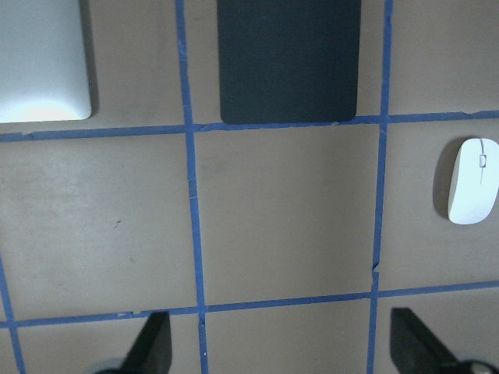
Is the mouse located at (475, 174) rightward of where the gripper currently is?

Yes.

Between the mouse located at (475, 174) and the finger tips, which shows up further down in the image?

The finger tips.

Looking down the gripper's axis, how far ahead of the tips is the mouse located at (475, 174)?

About 11.5 inches.

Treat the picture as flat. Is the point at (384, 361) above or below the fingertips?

Below.

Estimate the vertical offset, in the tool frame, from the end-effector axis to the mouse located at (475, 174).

1.6 inches up.

